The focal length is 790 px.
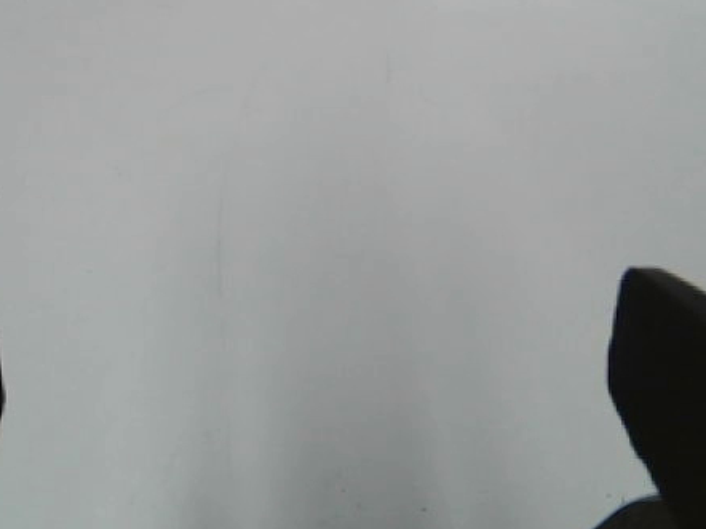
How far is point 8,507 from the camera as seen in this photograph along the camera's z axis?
1.089ft

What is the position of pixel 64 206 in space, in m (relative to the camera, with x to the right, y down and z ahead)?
(-0.147, -0.029, 0.395)

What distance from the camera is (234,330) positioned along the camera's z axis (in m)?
0.374

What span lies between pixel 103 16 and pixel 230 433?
0.261 meters

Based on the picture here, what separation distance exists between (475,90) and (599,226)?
4.07 inches

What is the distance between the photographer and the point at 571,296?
39.7 cm

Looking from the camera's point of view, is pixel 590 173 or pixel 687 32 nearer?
pixel 590 173

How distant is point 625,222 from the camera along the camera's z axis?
41.9 cm

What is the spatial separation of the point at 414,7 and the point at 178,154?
6.91 inches

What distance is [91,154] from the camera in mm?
411

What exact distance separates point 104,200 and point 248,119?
0.090 meters

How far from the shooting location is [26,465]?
1.113 feet

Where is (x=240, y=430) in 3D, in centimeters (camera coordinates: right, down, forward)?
(-5.0, 7.3, 35.4)

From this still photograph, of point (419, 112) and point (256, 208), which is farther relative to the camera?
point (419, 112)

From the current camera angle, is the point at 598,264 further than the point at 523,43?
No

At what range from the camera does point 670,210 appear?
16.70 inches

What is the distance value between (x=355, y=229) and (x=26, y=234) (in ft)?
0.542

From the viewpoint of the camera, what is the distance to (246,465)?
13.69 inches

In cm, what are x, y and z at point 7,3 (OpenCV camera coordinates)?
(-20.7, -15.5, 45.2)

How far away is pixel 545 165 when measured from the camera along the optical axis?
1.412 ft

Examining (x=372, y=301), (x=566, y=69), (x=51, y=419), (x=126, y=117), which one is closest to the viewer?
(x=51, y=419)

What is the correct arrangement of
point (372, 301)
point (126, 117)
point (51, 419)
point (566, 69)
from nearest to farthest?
1. point (51, 419)
2. point (372, 301)
3. point (126, 117)
4. point (566, 69)

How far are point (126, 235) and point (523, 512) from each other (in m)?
0.222
